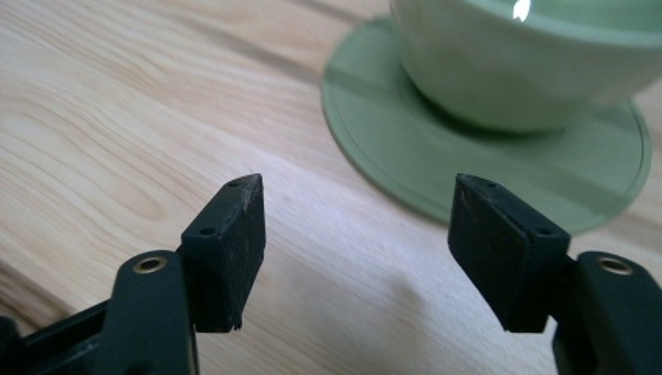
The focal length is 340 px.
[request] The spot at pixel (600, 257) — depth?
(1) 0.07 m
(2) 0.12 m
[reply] 1
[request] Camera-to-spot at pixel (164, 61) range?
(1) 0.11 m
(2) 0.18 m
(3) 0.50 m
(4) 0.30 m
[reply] 2
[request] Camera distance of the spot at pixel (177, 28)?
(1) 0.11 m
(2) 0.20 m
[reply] 2
